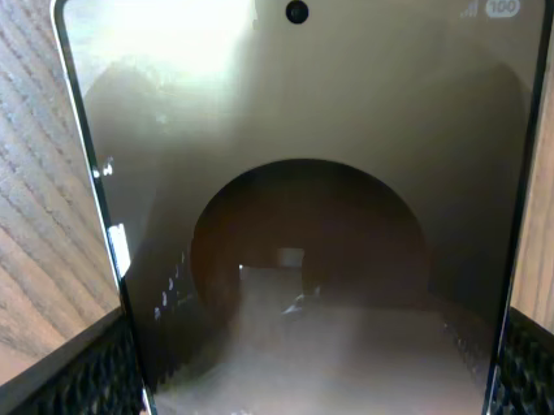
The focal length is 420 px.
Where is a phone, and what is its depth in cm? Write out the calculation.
Position in the image: (306, 108)
Endpoints: (95, 197), (524, 192)
Apparent span = √((524 - 95)² + (197 - 192)²) = 429 px
True span ≈ 7.7 cm
Depth = focal length · true span / apparent span = 420 · 7.7 / 429 = 7.5 cm
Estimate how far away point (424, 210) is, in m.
0.074
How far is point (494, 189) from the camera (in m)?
0.072
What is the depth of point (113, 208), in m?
0.078
